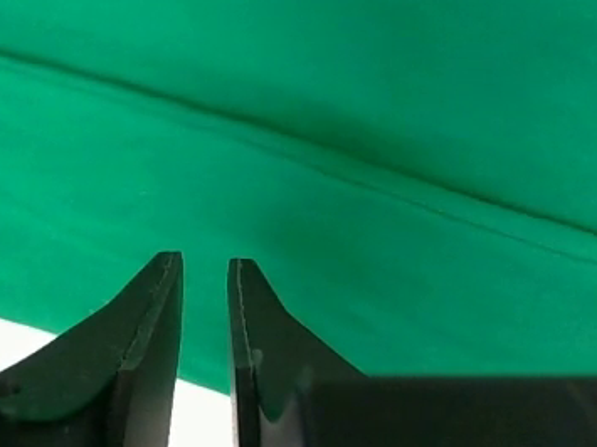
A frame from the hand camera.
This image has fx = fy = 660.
what is the distance from camera to the surface at column 15, row 315 minus the distance to the green cloth near column 281, row 22
Report lengths in centimeters. Number only.
8.2
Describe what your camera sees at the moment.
A smooth green sheet of what looks like cloth fills most of the view, with a long crease or fold running diagonally across it. My two dark gripper fingers reach in from the bottom edge. A bright white area shows in the lower left, beyond the edge of the green.
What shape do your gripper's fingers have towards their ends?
They taper to narrow tips.
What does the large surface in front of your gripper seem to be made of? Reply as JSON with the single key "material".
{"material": "fabric"}
Roughly how far is the green cloth near column 281, row 22 from the surface at column 207, row 261 in the actual scene? Report lengths in centimeters. Number only.
8.8
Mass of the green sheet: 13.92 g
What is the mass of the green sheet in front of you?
The green sheet has a mass of 13.92 g.
Depth to the surface at column 581, row 251, please. Report lengths in centimeters. Number only.
20.8
